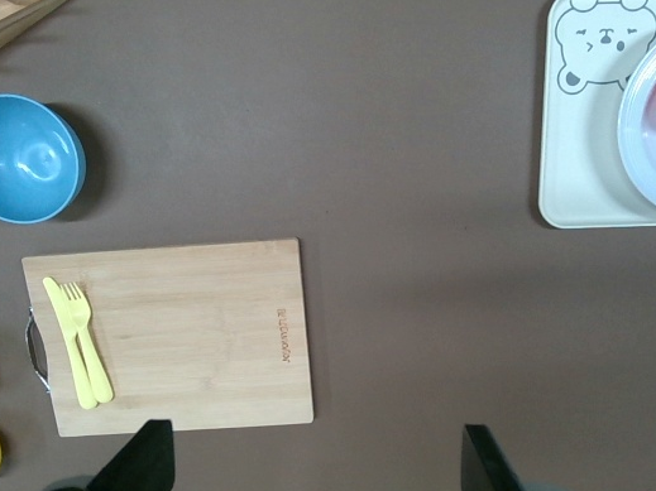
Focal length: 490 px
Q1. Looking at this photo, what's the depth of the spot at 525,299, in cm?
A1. ~59.8 centimeters

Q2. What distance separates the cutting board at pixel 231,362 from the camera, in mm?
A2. ~612 millimeters

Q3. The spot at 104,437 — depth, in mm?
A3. ~644 millimeters

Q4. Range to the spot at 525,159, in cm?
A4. ~57.1 centimeters

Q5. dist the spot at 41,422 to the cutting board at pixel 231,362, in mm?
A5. ~271 millimeters

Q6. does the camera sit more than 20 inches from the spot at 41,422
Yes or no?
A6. yes

